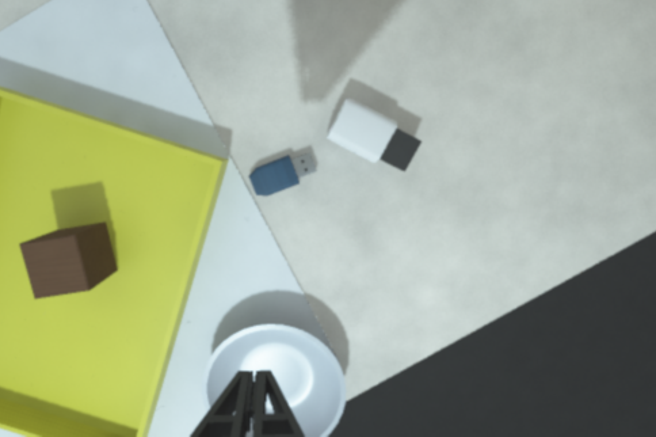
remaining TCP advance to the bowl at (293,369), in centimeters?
~11 cm
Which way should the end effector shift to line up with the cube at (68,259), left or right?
Left
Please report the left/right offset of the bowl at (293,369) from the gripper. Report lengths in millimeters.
Right by 16 mm
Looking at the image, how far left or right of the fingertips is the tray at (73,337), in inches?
Left by 5 in
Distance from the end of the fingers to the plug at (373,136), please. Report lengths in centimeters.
~14 cm
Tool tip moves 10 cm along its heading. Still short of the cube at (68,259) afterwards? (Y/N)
N
